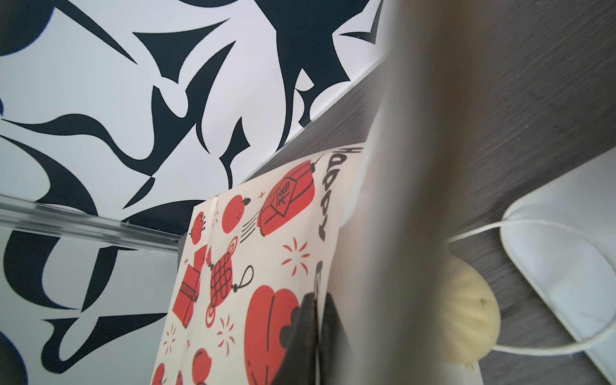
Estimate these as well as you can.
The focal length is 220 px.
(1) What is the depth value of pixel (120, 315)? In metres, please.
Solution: 0.395 m.
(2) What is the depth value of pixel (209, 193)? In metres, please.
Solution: 0.477 m.
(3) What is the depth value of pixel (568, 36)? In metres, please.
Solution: 0.219 m.
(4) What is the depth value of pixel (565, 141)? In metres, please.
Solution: 0.192 m.
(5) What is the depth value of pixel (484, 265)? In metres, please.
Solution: 0.192 m.
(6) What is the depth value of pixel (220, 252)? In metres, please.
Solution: 0.191 m.
